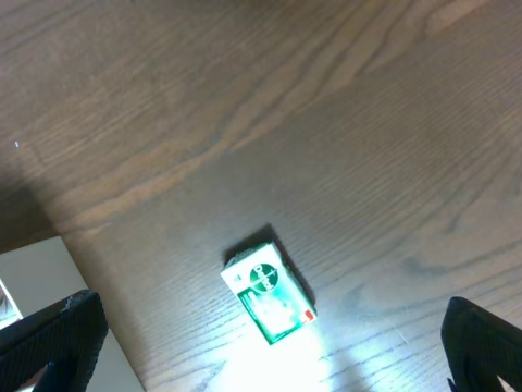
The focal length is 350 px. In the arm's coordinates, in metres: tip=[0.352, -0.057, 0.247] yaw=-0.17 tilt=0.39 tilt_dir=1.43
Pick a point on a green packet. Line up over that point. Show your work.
Green packet: pixel (258, 277)
Spot straight below the gripper: (273, 220)
Error right in the picture ≈ -0.014 m
Error up in the picture ≈ -0.050 m
Picture right, in the arm's axes = (cos(yaw), sin(yaw)) = (cos(-0.17), sin(-0.17)) = (0.986, -0.169)
Picture up, in the arm's axes = (-sin(yaw), cos(yaw)) = (0.169, 0.986)
Move = error right × picture right + error up × picture up = -0.014 × (0.986, -0.169) + (-0.050) × (0.169, 0.986) = (-0.022, -0.047) m
Goal = tip + move = (0.352, -0.057) + (-0.022, -0.047) = (0.330, -0.104) m
Distance to move = √((-0.022)² + (-0.047)²) = 0.052 m
Lined up before moving (within 0.02 m)? 0.052 ≥ 0.02, so no
